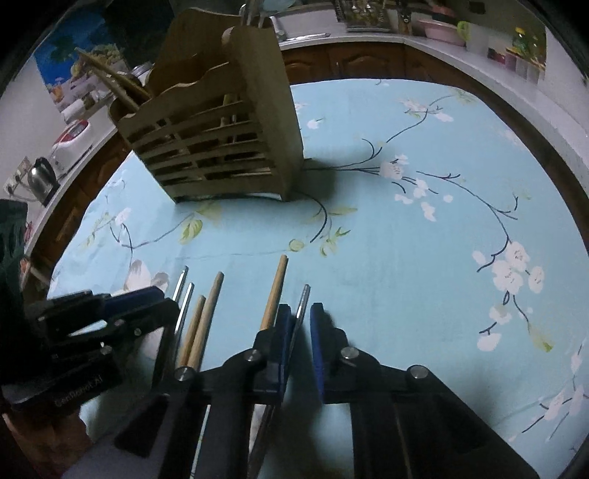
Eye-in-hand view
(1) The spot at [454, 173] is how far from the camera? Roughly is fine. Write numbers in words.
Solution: Sixteen centimetres.
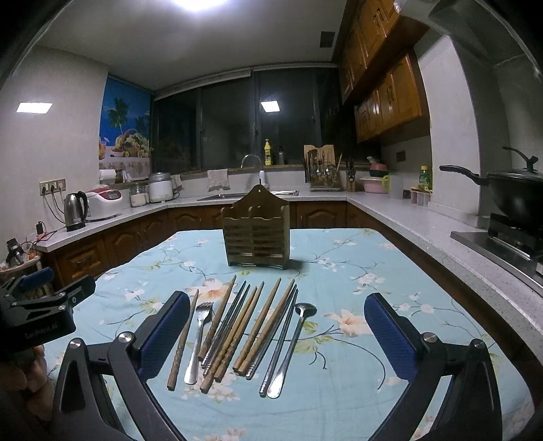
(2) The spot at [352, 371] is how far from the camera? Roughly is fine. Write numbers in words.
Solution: Eighteen centimetres.
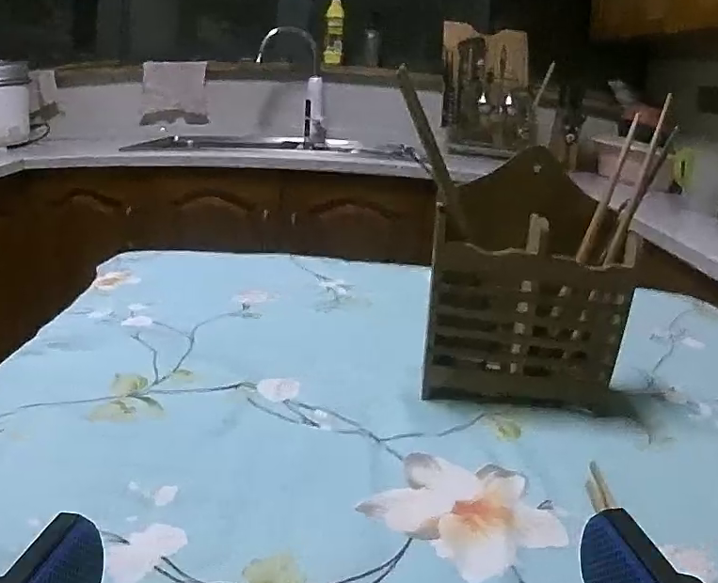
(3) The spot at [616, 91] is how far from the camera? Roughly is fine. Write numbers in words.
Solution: One hundred eighty-eight centimetres.
